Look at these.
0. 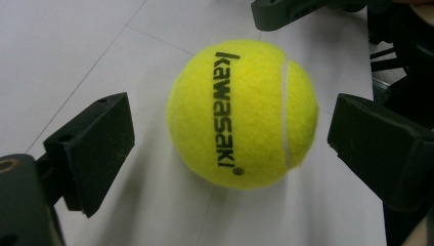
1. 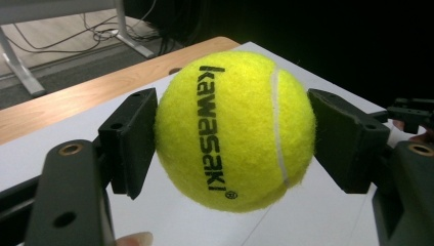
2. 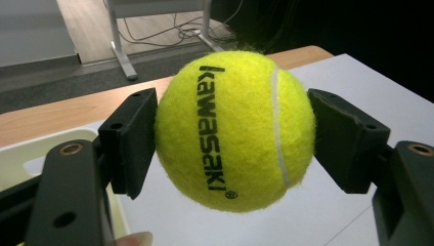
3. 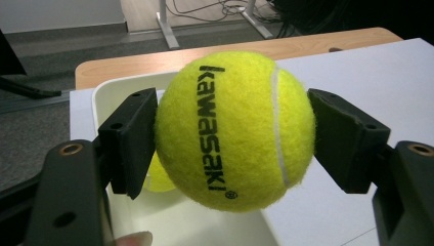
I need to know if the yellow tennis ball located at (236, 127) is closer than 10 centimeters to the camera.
Yep
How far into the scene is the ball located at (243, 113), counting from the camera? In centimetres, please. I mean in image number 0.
7.5 centimeters
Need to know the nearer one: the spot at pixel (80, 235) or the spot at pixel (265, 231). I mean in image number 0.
The spot at pixel (80, 235)
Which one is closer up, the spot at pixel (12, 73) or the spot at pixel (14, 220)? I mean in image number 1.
The spot at pixel (14, 220)
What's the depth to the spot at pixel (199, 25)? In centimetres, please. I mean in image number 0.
17.4 centimeters
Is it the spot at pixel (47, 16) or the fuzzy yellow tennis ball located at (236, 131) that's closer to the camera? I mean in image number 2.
The fuzzy yellow tennis ball located at (236, 131)
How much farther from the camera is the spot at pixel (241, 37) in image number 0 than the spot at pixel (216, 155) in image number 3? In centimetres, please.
11.6 centimeters
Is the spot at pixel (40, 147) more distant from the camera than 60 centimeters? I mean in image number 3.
Yep
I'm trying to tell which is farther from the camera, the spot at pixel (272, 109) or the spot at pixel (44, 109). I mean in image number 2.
The spot at pixel (44, 109)
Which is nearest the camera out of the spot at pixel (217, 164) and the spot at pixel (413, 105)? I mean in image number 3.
The spot at pixel (217, 164)
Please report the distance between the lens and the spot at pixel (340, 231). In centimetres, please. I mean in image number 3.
23.8 centimeters
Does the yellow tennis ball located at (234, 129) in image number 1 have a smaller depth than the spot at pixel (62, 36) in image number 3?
Yep
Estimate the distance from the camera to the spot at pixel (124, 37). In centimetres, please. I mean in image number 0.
14.9 centimeters
